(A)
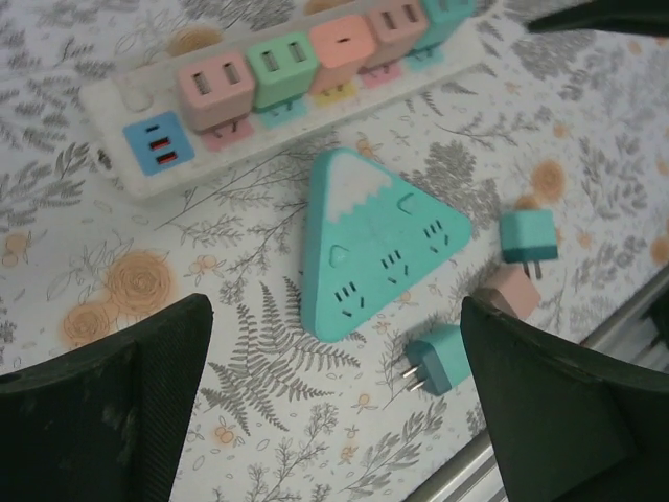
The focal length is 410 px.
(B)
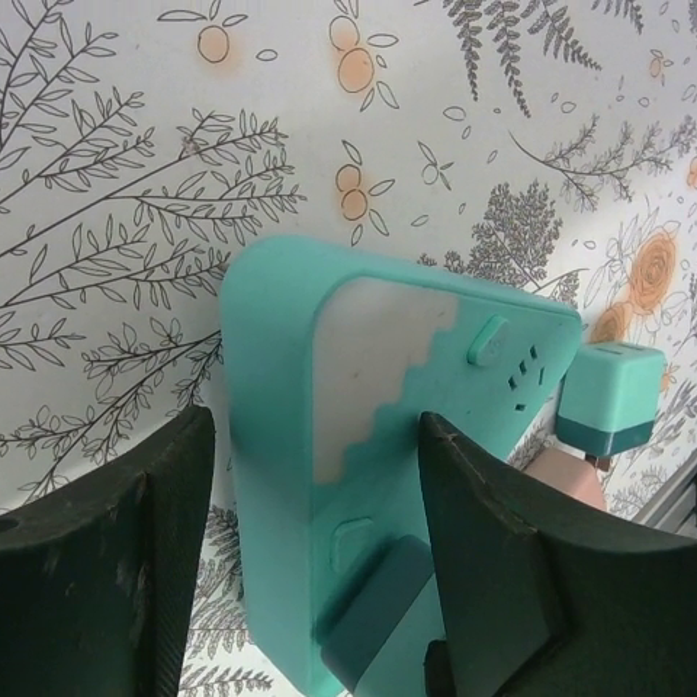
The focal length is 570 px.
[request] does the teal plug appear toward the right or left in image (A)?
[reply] right
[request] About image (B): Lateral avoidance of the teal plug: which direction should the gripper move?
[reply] left
